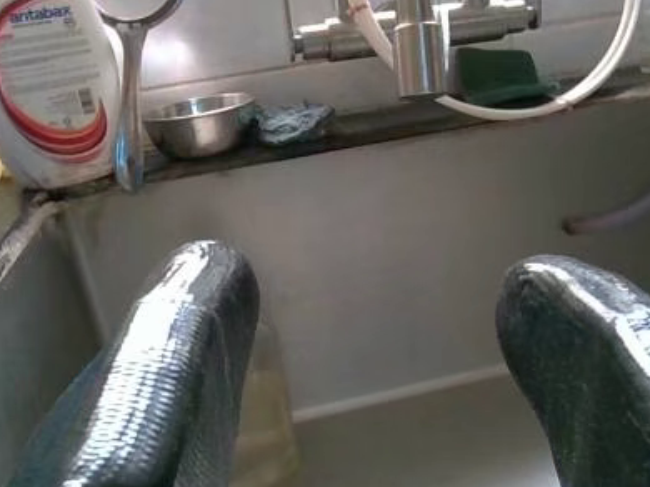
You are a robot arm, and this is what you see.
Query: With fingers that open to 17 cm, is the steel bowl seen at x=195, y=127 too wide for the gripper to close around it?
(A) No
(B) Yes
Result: A
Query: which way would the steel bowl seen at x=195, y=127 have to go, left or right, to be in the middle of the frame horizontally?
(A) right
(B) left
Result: A
